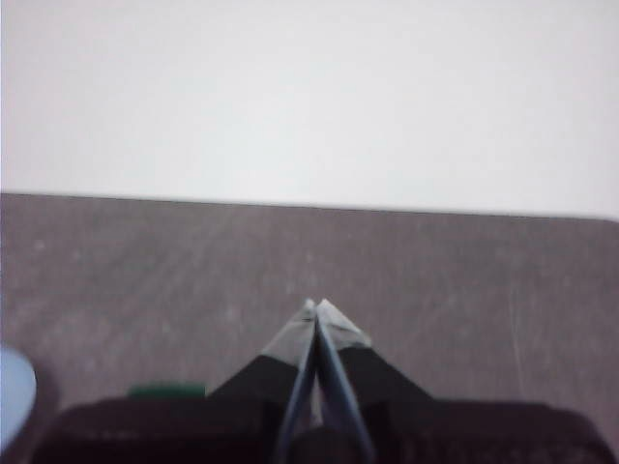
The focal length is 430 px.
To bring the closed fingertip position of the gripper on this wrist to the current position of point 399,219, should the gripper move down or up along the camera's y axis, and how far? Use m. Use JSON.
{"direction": "up", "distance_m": 0.045}

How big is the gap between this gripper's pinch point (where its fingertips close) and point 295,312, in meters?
0.408

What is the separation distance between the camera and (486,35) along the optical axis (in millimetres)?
653

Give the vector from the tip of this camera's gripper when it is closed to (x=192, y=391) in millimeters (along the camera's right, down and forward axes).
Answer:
(-115, 124, 272)

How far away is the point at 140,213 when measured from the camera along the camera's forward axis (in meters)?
0.785

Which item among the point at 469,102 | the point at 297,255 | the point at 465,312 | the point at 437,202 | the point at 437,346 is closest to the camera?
the point at 437,346

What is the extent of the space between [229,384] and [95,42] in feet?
2.628

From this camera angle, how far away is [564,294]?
1.856 feet

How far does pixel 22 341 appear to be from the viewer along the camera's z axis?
485mm

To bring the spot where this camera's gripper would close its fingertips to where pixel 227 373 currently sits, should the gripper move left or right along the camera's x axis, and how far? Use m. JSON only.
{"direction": "left", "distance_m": 0.091}

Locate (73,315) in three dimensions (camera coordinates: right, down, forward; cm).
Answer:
(-29.3, 10.2, 52.8)

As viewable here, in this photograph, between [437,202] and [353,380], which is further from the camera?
[437,202]

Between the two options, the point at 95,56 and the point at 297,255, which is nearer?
the point at 297,255

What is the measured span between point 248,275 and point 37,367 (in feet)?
0.851

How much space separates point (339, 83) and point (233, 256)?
328 millimetres

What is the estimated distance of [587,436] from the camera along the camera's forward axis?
54mm

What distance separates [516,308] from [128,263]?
0.529 metres

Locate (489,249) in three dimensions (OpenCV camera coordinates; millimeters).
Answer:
(265, 29, 671)

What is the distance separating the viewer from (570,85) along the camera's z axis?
0.673 metres

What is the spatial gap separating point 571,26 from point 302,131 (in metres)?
0.432

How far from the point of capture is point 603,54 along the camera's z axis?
646 mm

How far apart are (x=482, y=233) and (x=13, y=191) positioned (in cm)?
89.3

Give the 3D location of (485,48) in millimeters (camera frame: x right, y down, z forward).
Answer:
(253, -275, 662)

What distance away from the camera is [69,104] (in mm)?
784

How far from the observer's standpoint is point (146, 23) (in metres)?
0.697

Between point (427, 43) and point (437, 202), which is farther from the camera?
point (437, 202)

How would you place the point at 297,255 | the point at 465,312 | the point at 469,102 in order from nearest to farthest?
the point at 465,312 < the point at 297,255 < the point at 469,102
